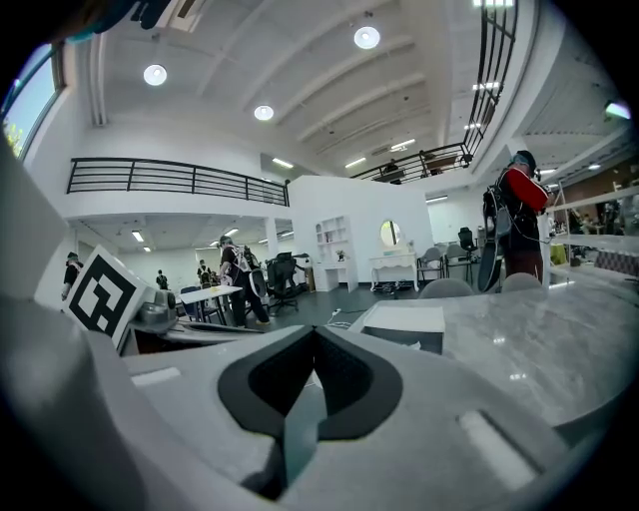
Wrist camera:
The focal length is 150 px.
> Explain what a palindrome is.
A palindrome is a word or phrase that reads the same forwards and backwards, such as "level".
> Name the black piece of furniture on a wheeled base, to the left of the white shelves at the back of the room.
An office chair
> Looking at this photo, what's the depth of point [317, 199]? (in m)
4.39 metres
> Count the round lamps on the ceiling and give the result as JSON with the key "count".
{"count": 3}
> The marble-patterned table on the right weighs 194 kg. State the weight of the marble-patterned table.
194 kg
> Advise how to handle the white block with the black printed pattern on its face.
Keep the printed pattern clean and unscratched.
